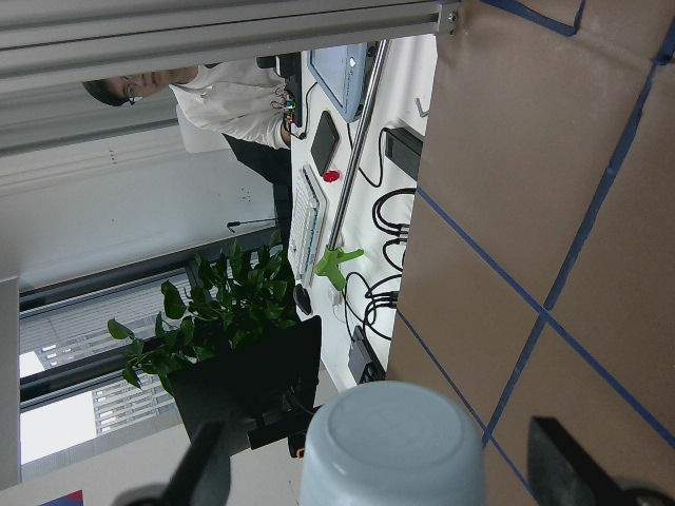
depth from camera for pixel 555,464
About 12.7 cm.
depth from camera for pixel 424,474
About 14.1 cm.
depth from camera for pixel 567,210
About 42.3 cm.
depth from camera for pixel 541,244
About 46.3 cm.
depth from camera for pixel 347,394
About 16.5 cm.
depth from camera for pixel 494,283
About 54.4 cm.
